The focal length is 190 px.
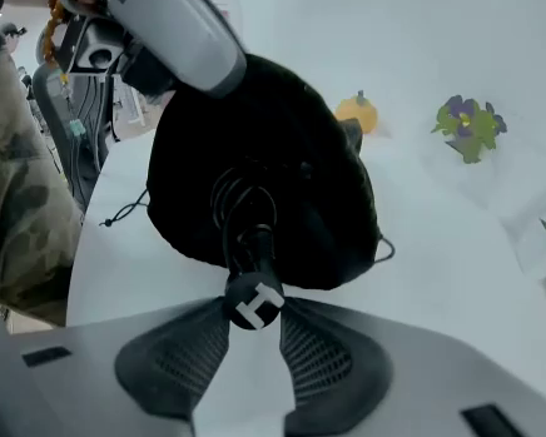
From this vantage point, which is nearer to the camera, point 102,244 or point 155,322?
point 155,322

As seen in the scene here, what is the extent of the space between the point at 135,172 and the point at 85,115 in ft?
2.356

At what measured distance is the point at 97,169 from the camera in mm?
625

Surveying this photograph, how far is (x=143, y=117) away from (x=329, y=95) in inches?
115.07

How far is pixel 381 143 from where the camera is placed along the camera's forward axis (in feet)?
1.220

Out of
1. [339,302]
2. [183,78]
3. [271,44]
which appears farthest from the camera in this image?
[271,44]

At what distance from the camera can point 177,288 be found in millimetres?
149

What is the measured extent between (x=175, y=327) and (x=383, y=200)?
27.3 centimetres

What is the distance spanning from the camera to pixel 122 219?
7.38 inches

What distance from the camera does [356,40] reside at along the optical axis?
354 mm

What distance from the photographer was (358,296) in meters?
0.160

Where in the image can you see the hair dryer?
(248, 234)

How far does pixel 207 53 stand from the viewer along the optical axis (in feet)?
0.181

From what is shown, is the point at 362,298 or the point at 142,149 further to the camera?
the point at 142,149

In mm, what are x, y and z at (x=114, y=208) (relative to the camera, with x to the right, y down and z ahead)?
(-206, -10, 197)

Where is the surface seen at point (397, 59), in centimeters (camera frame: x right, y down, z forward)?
(28.8, -34.1, 30.0)

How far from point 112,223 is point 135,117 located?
302.5cm

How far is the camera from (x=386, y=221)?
0.223 m
